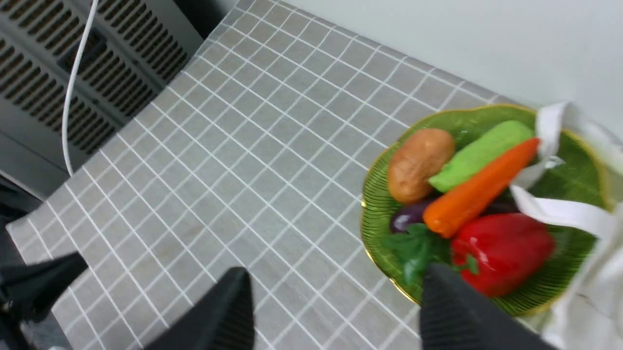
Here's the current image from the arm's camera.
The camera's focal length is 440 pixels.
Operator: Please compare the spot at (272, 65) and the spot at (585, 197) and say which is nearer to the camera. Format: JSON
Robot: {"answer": "spot at (585, 197)"}
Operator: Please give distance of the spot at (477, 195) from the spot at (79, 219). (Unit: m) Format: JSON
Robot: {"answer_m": 0.571}
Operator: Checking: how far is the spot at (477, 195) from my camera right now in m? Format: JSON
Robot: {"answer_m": 0.440}
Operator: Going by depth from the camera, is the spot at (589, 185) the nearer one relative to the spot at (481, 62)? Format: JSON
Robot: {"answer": true}
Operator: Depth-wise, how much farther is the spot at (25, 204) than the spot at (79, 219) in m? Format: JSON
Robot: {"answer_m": 0.253}
